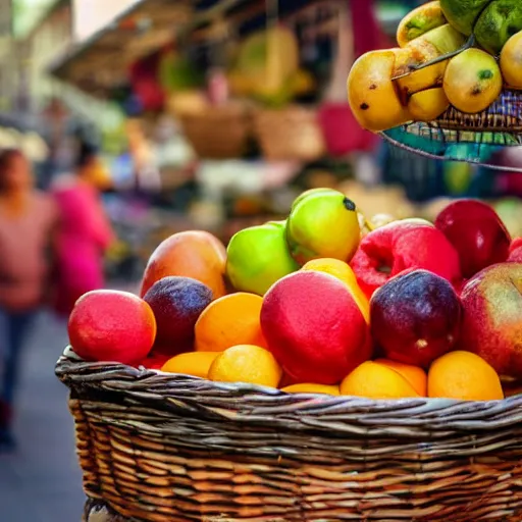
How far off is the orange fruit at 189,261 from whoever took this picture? Roughly 110.0 cm from the viewpoint.
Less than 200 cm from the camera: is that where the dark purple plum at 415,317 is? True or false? True.
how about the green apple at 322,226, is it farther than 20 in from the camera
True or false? True.
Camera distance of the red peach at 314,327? Close to 93.7 cm.
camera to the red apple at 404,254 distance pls Approximately 102.3 cm.
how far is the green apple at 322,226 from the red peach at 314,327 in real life Close to 14.7 cm.
